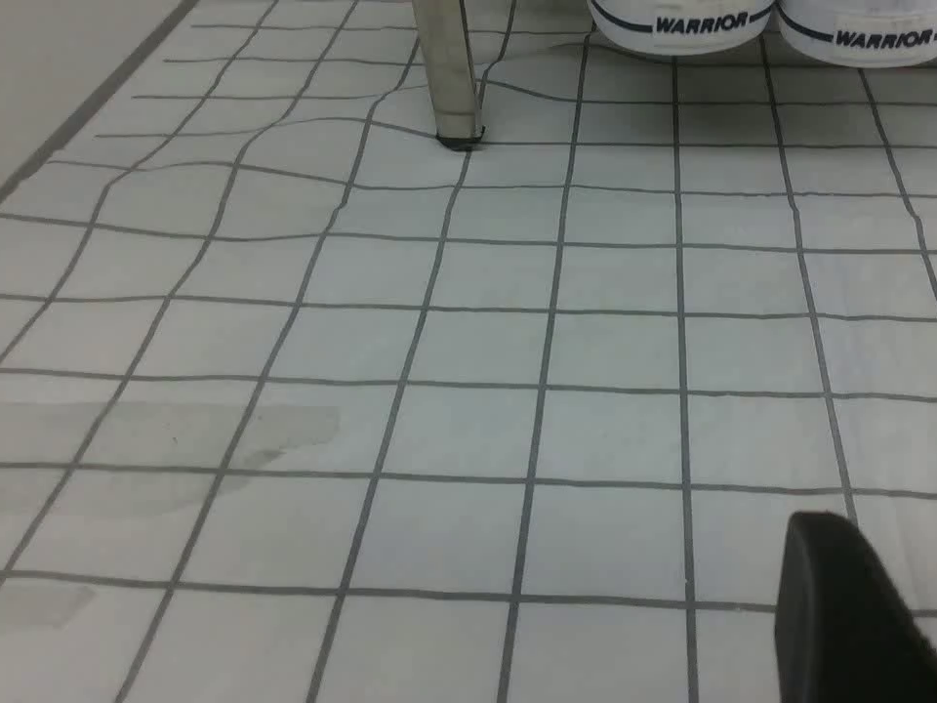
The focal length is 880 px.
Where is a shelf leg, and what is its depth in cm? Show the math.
Position in the image: (451, 79)
Endpoints: (427, 78), (473, 70)
Size in pixels = sqrt((473 - 427)^2 + (78 - 70)^2) = 47 px
Actual size: about 2.1 cm
Depth = focal length * actual size / size in pixels = 880 * 2.1 / 47 = 39.3 cm
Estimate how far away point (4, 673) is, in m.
0.232
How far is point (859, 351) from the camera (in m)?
0.309
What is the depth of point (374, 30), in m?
0.495
